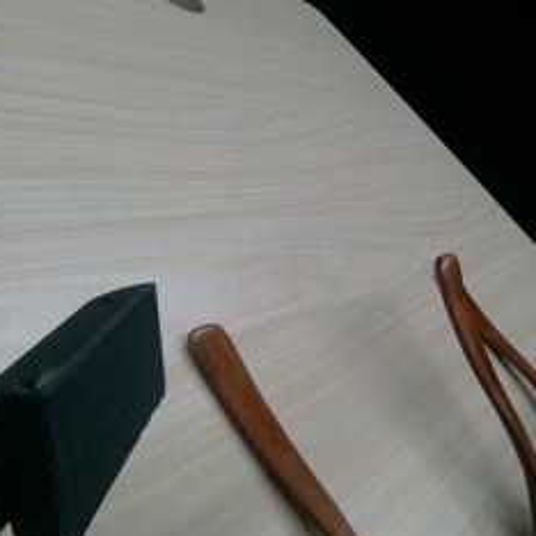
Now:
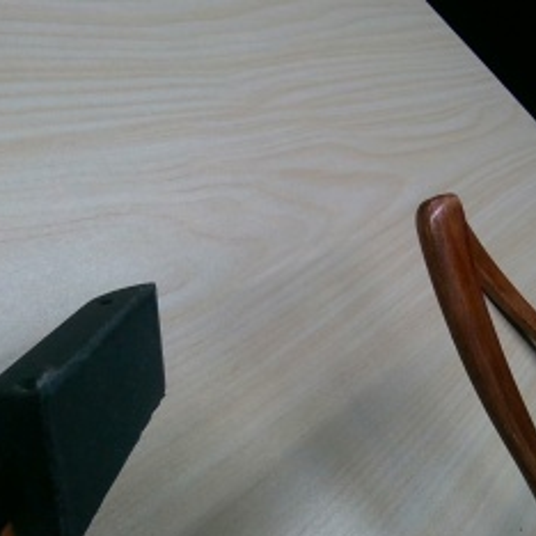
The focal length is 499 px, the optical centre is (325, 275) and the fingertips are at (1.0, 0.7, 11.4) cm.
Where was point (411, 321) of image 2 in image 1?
[428, 336]
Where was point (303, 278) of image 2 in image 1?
[362, 304]
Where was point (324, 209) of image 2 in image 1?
[369, 266]
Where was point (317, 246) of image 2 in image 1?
[367, 287]
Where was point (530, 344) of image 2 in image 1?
[504, 364]
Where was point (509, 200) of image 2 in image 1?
[489, 270]
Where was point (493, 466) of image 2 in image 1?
[482, 427]
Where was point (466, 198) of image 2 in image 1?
[459, 265]
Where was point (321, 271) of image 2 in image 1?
[372, 301]
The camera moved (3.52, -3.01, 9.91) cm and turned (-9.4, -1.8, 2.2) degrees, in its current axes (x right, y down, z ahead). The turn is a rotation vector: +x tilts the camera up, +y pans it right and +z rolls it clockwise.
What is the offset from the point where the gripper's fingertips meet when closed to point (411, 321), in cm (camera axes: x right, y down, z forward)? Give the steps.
Same point in image 1: (428, 336)
Lens distortion: small
Corrected for the turn = (428, 336) rotated by (9.4, 1.8, -2.2) degrees = (445, 250)
Shift in y = 250 - 321 = -71 px
Pixels from centre = 250 - 275 = -25 px
Depth = (focal length * move down - pixels from centre * move ahead) / shift = (499 * (-3.01) - (-25) * 9.91) / (-71) = (-1501.99 - (-247.75)) / (-71) = -1254.24 / (-71) = 17.7 cm
Right of the camera = (x - centre x) * depth / focal length = (411 - 325) * 17.7 / 499 = 3.1 cm
Down from the camera = (y - centre y) * depth / focal length = (321 - 275) * 17.7 / 499 = 1.6 cm
From the fingertips = (right, down, depth) - fingertips = (3.1, 1.6, 17.7) - (1.0, 0.7, 11.4) = (2.1, 0.9, 6.3) cm
Between the fingers? no
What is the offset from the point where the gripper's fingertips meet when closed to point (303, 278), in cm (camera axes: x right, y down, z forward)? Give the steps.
Same point in image 1: (362, 304)
Lens distortion: small
Corrected for the turn = (362, 304) rotated by (9.4, 1.8, -2.2) degrees = (378, 220)
Shift in x = 378 - 303 = 75 px
Pixels from centre = 378 - 325 = 53 px
Depth = (focal length * move right - pixels from centre * move ahead) / shift = (499 * 3.52 - 53 * 9.91) / 75 = (1756.48 - 525.23) / 75 = 1231.25 / 75 = 16.4 cm
Right of the camera = (x - centre x) * depth / focal length = (303 - 325) * 16.4 / 499 = -0.7 cm
Down from the camera = (y - centre y) * depth / focal length = (278 - 275) * 16.4 / 499 = 0.1 cm
From the fingertips = (right, down, depth) - fingertips = (-0.7, 0.1, 16.4) - (1.0, 0.7, 11.4) = (-1.7, -0.6, 5.0) cm
Between the fingers? no
